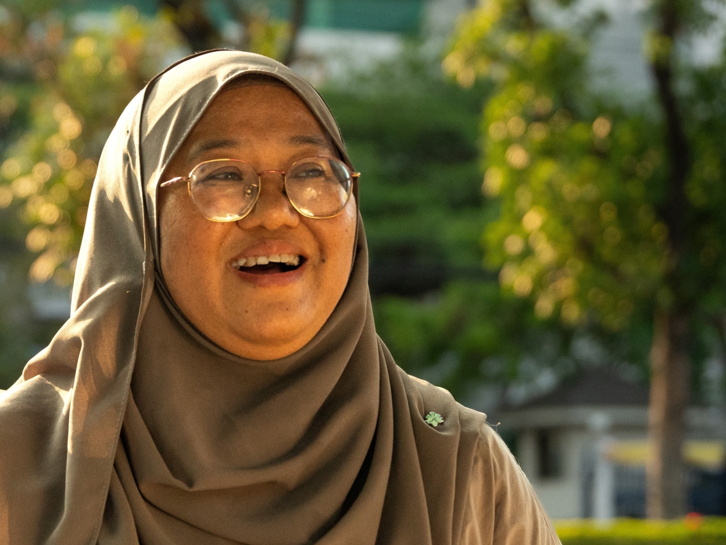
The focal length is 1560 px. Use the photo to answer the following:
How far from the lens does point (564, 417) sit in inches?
1166

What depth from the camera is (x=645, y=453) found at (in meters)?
21.6

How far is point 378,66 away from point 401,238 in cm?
476

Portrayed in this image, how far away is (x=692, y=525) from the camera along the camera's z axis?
15.9m

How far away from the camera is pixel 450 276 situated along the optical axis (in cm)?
3019

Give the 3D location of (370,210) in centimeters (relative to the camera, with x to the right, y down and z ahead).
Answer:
(14, -122, 3133)

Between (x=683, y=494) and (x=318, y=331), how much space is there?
15810 mm

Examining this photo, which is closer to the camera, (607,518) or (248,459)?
(248,459)

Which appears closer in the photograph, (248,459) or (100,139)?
(248,459)

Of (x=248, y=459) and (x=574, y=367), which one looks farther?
(x=574, y=367)

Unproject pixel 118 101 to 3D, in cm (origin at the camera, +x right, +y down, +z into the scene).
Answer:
(-202, -142, 1295)

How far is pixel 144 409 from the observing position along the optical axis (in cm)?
162

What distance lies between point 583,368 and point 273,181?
29953 millimetres

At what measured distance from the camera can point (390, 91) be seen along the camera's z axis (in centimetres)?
3260

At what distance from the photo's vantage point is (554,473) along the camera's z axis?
30.1m

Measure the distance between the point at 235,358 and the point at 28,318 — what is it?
2857cm

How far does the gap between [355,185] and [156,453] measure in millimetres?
398

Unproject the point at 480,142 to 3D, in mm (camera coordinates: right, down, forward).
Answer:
(1384, -1531, 18884)

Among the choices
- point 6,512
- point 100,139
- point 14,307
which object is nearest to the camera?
point 6,512

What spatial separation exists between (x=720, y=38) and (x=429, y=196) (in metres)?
15.2

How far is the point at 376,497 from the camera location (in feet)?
5.19

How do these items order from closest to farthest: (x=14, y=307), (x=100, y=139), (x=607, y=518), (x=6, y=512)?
1. (x=6, y=512)
2. (x=100, y=139)
3. (x=607, y=518)
4. (x=14, y=307)

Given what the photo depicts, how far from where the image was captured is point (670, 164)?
14839 mm
